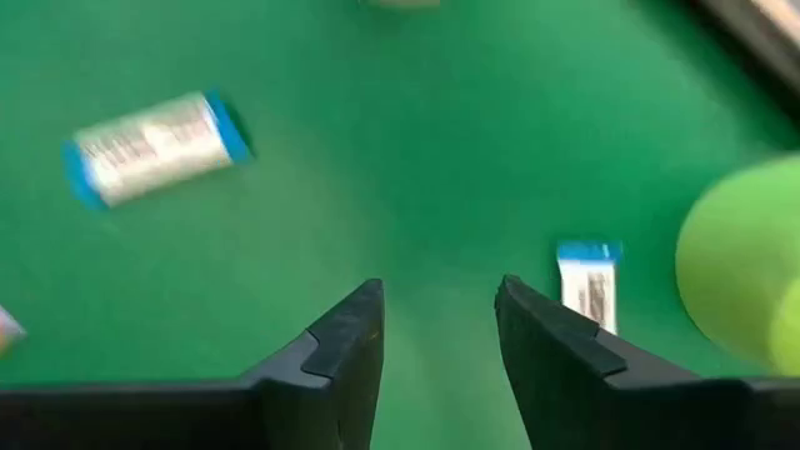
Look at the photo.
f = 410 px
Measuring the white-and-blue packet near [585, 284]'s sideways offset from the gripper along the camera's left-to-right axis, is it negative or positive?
positive
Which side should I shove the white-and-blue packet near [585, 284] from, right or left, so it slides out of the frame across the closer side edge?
left
